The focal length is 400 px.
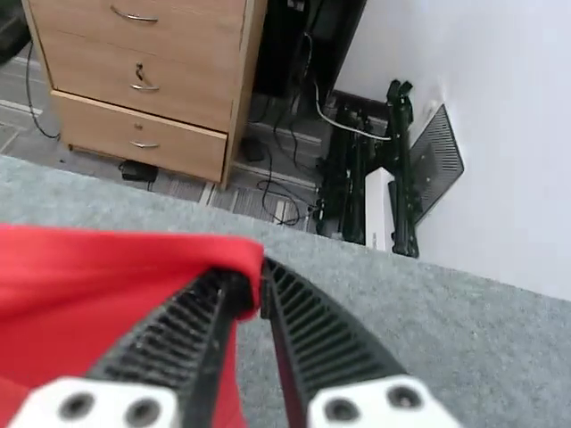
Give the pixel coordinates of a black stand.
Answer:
(397, 169)

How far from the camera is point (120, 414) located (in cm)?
7.1

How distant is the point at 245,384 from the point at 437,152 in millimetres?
987

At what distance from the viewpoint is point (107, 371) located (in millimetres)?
85

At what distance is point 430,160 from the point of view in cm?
114.7

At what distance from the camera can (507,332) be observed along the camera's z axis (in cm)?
33.4

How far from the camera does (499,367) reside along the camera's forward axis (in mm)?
315

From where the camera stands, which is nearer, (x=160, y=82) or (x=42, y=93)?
(x=160, y=82)

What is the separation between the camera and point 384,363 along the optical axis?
0.09m

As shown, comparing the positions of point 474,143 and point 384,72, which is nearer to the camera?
point 474,143

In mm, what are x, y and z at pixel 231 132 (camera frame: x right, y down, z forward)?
(-132, -205, 1089)

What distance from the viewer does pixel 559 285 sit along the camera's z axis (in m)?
0.64

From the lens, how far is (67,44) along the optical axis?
92.9 centimetres

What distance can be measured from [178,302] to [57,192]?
11.68 inches

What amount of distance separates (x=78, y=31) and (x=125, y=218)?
2.484 ft

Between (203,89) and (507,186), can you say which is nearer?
(507,186)

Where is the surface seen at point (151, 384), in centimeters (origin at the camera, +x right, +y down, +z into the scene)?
(-2.6, 3.5, 8.2)

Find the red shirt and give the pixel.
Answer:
[99,294]

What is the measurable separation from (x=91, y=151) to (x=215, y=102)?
1.647ft
